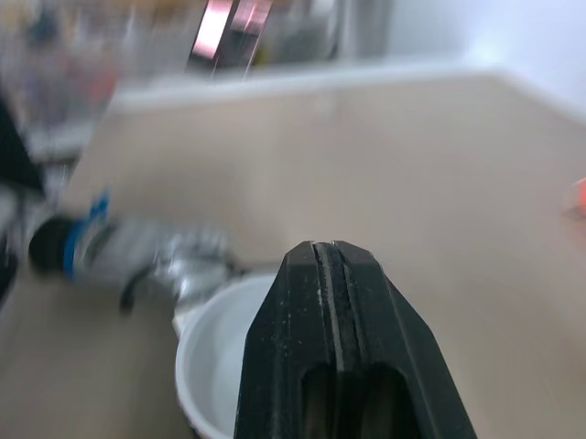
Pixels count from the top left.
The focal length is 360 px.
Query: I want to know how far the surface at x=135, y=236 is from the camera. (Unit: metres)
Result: 0.290 m
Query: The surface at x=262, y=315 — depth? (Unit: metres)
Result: 0.068 m
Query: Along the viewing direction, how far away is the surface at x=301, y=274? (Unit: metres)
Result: 0.072 m
